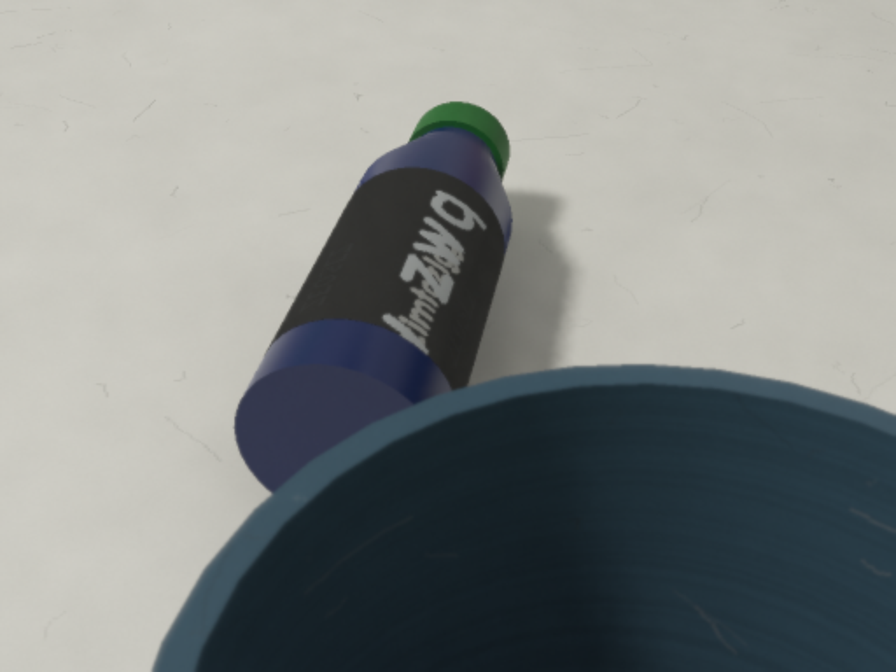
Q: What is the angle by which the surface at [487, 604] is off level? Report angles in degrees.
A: 90°
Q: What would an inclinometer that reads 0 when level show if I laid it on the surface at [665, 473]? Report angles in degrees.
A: 90°
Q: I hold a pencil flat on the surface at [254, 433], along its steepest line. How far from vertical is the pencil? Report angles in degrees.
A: 0°
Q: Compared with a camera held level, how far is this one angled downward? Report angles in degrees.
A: 37°
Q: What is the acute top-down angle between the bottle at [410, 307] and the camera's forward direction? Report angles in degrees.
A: 10°
